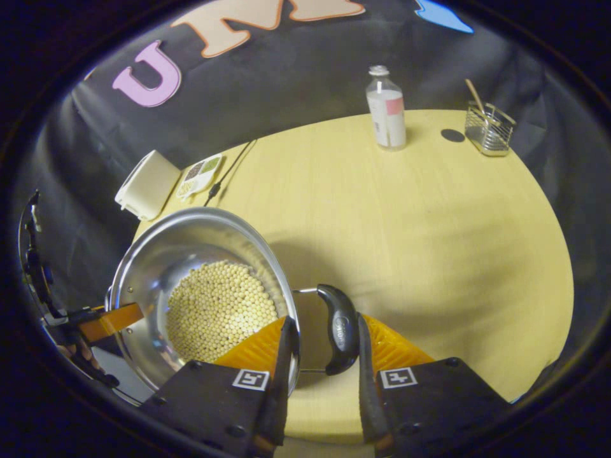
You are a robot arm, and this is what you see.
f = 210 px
### Work out how far the bench near 423,210 is from pixel 326,100. Report lengths in mm. Reply in plain English.
Straight line: 397 millimeters.

### What's the distance to the pot near 168,254 from the camera position? Report lengths in mm. Reply in plain English.
The depth is 224 millimeters.

### Calculate the distance from pixel 220,224 to the pot near 168,254. Report lengths in mm. Reply in plain English.
Roughly 110 millimeters.

### Which is the far one, pixel 326,100 or the bench near 423,210? Reply in plain English.
Pixel 326,100, by depth.

